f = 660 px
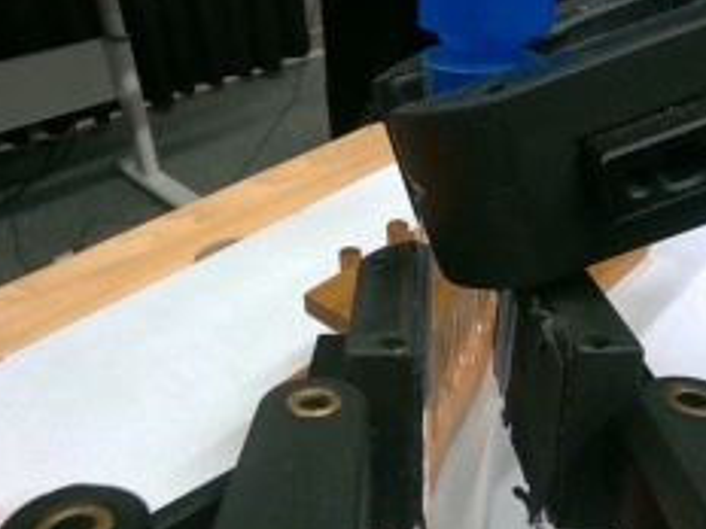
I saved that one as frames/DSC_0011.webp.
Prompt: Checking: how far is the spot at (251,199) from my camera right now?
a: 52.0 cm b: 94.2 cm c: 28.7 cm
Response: a

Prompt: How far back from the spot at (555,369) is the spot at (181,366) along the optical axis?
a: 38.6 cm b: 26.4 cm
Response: b

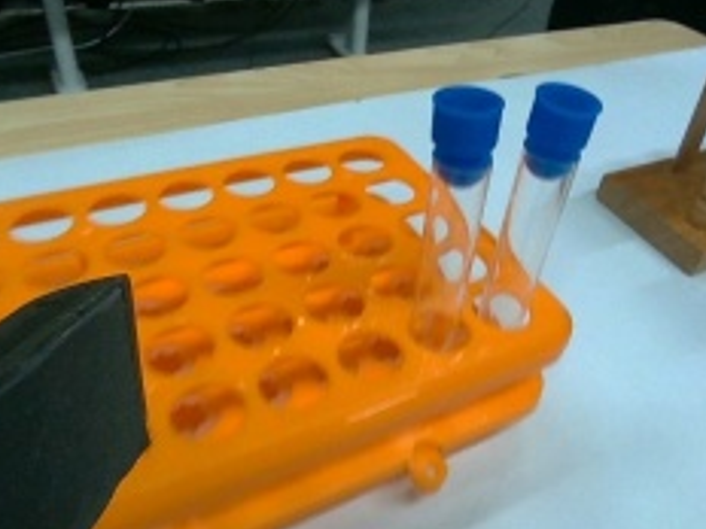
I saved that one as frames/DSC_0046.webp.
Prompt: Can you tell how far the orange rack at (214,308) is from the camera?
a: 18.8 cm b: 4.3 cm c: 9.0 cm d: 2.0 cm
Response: a

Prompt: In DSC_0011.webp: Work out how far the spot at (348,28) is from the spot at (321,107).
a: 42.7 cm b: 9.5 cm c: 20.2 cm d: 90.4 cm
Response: d

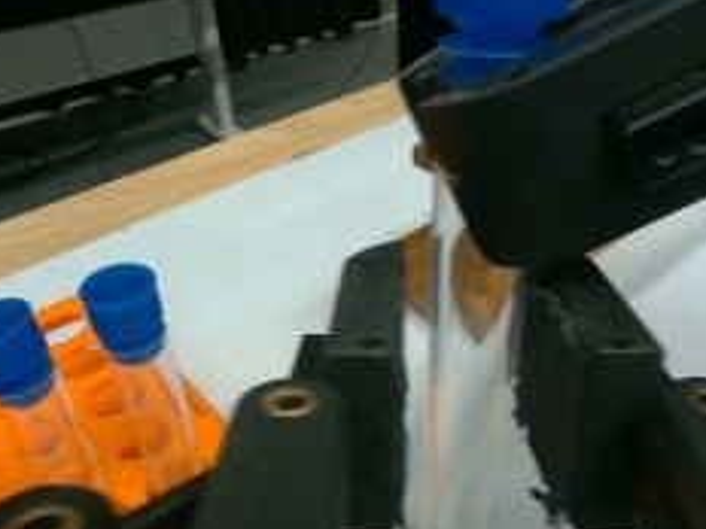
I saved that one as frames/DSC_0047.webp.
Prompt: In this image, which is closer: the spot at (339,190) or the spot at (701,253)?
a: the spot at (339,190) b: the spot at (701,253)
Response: b

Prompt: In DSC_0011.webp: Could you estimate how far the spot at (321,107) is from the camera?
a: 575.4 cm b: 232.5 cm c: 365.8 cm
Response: b

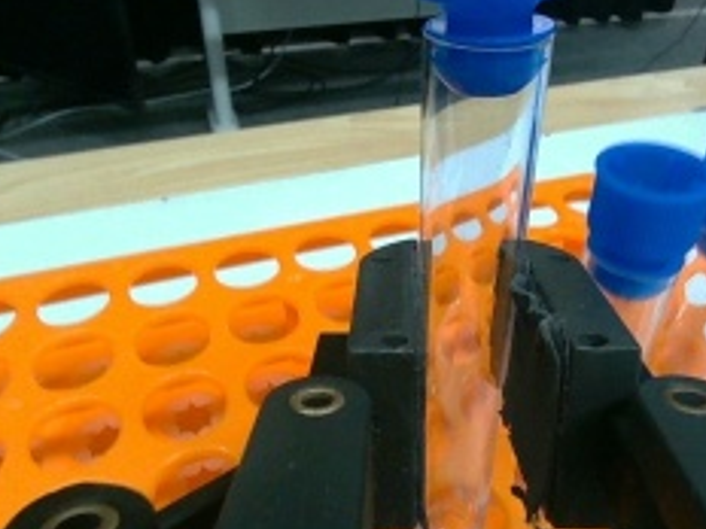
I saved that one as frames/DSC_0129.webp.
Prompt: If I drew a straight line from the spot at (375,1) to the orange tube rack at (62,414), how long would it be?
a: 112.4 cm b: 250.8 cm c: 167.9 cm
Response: c

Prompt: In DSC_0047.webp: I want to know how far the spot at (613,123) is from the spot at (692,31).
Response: 1.2 cm

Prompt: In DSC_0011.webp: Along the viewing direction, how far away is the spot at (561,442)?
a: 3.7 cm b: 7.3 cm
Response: b

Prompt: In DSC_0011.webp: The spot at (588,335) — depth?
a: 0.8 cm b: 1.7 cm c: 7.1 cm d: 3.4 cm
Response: c

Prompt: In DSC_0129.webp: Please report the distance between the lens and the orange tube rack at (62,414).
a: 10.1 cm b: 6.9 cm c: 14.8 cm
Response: c

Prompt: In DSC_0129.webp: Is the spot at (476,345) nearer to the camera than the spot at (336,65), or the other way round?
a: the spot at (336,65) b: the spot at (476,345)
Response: b

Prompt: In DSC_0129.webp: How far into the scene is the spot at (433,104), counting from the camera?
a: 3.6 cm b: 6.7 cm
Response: b

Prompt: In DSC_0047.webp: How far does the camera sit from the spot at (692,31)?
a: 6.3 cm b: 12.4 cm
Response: a

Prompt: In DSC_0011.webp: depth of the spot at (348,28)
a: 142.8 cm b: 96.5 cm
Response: a

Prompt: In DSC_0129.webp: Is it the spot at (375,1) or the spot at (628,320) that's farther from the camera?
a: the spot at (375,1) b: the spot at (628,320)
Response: a

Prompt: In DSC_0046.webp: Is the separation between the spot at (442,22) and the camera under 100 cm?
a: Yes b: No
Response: b

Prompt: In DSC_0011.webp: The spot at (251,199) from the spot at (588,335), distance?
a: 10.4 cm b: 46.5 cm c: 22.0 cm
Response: b

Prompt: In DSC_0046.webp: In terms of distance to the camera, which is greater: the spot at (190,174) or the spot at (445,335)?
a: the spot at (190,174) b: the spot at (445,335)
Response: a

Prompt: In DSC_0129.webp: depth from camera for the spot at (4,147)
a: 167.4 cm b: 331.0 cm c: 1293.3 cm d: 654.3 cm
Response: a

